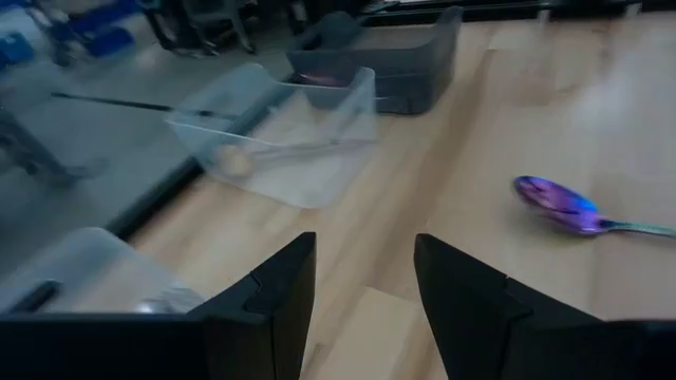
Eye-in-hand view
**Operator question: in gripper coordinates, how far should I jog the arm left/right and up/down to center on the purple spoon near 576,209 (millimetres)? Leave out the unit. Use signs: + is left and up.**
-156, -37

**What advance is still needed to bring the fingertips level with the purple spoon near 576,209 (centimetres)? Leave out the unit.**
12.5

